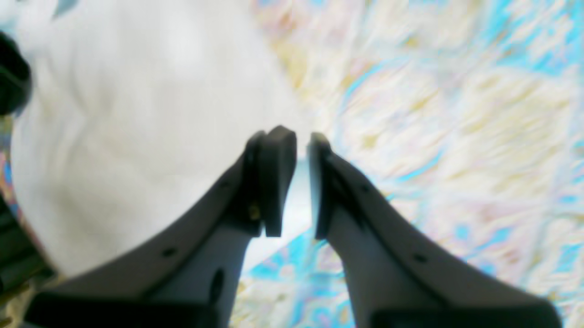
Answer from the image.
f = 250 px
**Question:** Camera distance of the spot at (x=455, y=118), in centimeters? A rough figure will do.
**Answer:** roughly 19 cm

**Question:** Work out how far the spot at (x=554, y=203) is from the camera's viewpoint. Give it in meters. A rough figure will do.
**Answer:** roughly 0.20 m

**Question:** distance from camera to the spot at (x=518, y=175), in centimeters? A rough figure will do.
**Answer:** roughly 19 cm

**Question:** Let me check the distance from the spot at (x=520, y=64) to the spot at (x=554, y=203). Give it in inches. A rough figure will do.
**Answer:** roughly 5 in

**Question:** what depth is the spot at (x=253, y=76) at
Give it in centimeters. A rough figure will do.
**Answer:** roughly 18 cm

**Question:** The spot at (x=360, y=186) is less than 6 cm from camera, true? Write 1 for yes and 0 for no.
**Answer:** 0

